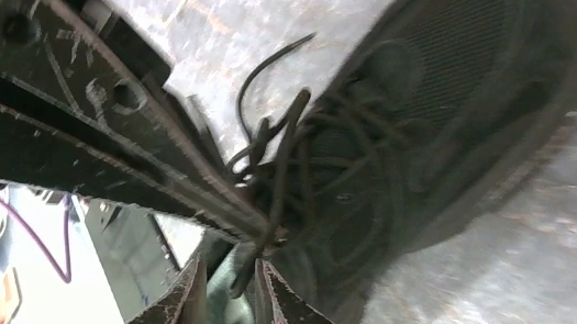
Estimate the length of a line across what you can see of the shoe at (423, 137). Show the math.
True size ~ 9.8 cm
Endpoints: (350, 57), (489, 209)
Size in pixels = sqrt((489 - 350)**2 + (209 - 57)**2) = 206 px
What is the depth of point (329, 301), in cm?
19.8
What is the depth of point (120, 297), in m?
0.478
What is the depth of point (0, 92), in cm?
10.6
